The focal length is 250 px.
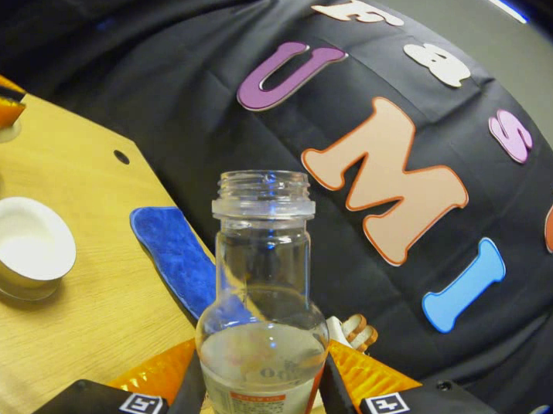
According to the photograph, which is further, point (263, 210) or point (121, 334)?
point (121, 334)

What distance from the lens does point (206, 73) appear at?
0.676 meters

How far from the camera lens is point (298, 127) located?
2.013ft

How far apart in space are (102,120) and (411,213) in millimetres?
1053

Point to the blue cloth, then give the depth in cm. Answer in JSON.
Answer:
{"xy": [172, 256], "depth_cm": 42.8}

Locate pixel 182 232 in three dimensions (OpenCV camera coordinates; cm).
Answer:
(-21.3, 6.4, 52.6)

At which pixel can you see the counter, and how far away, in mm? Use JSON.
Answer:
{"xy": [80, 310], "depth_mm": 186}

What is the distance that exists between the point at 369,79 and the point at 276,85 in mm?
277

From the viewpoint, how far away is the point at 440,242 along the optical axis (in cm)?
52.3

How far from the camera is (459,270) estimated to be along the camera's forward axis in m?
0.503

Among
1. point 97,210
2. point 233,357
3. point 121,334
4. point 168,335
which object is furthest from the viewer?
point 97,210

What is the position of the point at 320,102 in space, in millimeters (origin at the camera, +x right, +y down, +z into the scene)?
(121, -327, 614)

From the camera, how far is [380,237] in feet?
1.795

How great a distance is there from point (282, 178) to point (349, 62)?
773mm

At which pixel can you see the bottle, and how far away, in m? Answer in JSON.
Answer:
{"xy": [263, 317], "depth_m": 0.090}

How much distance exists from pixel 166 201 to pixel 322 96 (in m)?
0.534

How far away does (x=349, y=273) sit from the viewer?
0.549 m

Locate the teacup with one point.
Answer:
(28, 244)

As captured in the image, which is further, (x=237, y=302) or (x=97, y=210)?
(x=97, y=210)

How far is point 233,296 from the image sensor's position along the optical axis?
0.095m

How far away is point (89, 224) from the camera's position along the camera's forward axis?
0.320m
